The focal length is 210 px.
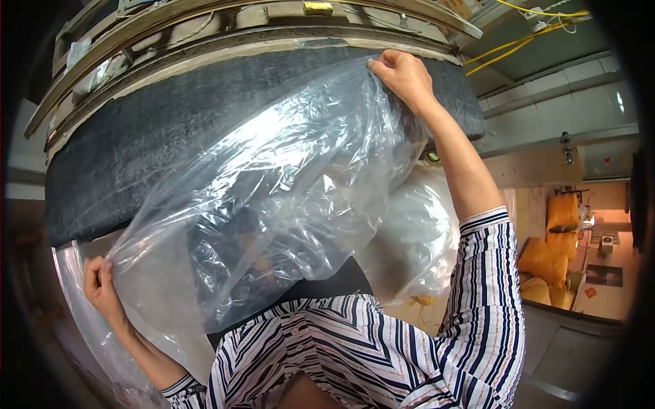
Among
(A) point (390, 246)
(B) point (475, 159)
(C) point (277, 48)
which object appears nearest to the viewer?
(B) point (475, 159)

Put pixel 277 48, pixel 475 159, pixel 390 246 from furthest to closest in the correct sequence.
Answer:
1. pixel 390 246
2. pixel 277 48
3. pixel 475 159

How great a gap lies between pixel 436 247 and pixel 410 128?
0.57m

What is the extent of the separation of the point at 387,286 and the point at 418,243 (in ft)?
0.73

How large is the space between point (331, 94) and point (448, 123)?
178 mm

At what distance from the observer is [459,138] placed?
0.24 meters

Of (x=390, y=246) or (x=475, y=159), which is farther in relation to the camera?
(x=390, y=246)

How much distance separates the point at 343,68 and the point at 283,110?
130mm

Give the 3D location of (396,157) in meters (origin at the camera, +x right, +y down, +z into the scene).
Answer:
(0.115, -0.071, 0.331)

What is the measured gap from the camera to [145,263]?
42.8 centimetres

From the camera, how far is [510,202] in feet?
7.35

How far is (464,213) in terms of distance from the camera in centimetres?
26.7

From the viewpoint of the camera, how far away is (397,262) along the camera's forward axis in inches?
31.24

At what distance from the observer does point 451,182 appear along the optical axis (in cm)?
28.0

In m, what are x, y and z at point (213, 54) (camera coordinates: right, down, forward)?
(-0.182, -0.234, 0.239)

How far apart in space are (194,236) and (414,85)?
48.8 centimetres

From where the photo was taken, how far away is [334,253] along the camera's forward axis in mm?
391

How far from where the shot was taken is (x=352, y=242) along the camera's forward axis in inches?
15.73

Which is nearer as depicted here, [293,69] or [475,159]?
[475,159]

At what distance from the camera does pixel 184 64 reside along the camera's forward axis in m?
0.22

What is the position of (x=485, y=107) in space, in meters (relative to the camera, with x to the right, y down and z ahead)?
(1.125, -0.659, 1.058)

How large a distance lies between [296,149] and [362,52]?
22.3 centimetres
